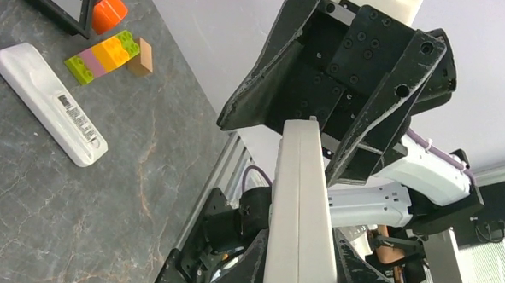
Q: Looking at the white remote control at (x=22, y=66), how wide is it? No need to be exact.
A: 0.04 meters.
